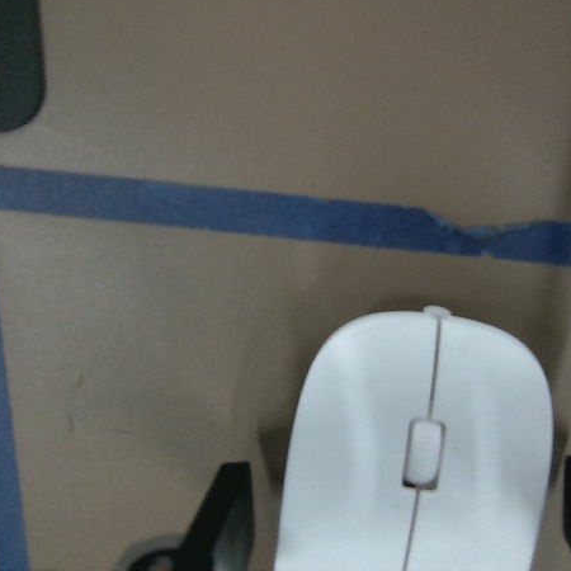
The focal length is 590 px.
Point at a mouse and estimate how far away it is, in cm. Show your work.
Position in the image: (419, 459)
Opposite edges: (291, 438), (551, 438)
Size in the image = 551 − 291 = 260 px
Real size ≈ 5.6 cm
Distance from the camera = focal length × real size ÷ size in the image = 590 × 5.6 ÷ 260 = 12.7 cm
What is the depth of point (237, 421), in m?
0.150
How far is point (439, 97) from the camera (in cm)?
12.2
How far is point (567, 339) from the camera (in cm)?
13.9
